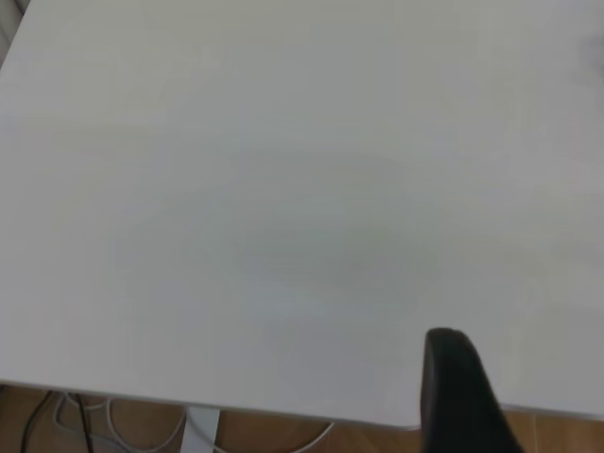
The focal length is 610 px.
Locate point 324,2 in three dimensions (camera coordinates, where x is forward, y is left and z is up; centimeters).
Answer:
(63.1, -2.3, 22.8)

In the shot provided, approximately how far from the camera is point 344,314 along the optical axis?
0.487m

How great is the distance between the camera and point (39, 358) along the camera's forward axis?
0.471 meters

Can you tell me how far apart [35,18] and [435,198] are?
1.395 ft

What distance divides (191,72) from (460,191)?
27.4 centimetres

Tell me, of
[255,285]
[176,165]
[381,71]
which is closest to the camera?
[255,285]

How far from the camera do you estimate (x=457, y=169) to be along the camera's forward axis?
0.547m

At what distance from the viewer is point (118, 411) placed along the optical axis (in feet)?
4.001

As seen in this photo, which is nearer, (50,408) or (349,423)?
(349,423)

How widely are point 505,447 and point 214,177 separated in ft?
1.558

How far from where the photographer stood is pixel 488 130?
1.853 feet

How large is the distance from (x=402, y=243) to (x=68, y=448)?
946 millimetres

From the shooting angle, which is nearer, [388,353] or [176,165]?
[388,353]

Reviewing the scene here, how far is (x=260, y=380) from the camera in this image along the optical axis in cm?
46.5

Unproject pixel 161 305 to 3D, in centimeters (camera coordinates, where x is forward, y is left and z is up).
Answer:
(49.0, 11.1, -6.2)

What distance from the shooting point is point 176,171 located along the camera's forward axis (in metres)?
0.543

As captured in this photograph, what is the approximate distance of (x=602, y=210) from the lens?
0.529m

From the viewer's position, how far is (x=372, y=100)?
579 millimetres

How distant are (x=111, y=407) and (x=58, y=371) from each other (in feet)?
2.683

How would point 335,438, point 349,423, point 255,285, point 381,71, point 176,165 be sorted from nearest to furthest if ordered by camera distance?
point 349,423
point 255,285
point 176,165
point 381,71
point 335,438

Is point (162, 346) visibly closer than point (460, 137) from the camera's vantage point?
Yes

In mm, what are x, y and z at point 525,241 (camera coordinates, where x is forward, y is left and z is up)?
(516, -188, -12)

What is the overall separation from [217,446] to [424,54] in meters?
0.870
